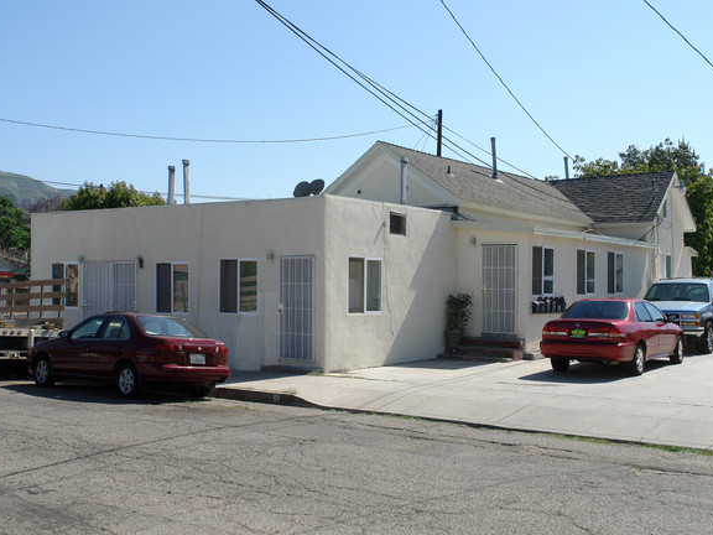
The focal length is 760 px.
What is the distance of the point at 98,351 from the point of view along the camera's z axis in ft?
43.7

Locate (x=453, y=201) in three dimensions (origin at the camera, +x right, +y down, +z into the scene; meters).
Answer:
(2.67, -1.82, 20.85)

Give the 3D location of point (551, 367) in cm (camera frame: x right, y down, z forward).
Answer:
(434, 222, 1688)

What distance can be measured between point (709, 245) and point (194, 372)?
112 feet

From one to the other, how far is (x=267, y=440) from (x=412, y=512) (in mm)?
3440

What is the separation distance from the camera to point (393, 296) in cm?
1738

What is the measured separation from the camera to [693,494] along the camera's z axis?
6.87m

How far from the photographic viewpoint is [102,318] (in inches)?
541

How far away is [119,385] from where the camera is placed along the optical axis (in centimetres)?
1301

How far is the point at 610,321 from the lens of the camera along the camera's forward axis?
1453 centimetres

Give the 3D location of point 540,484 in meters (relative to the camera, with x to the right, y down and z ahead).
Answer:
(1.74, 2.06, 7.20)

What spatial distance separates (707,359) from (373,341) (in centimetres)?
808

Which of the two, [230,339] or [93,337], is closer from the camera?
[93,337]

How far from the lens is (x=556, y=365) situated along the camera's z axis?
15624 millimetres

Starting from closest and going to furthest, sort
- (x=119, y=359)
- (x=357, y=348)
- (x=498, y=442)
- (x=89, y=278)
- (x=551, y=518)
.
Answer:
(x=551, y=518) → (x=498, y=442) → (x=119, y=359) → (x=357, y=348) → (x=89, y=278)

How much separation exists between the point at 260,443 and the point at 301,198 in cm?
781

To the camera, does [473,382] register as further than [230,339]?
No

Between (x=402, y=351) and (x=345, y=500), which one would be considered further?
(x=402, y=351)

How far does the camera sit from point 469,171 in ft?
86.1

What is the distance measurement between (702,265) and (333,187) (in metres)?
24.2

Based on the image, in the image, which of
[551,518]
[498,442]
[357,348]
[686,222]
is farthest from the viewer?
[686,222]

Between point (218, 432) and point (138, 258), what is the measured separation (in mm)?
9707

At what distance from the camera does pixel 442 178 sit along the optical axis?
73.0 ft
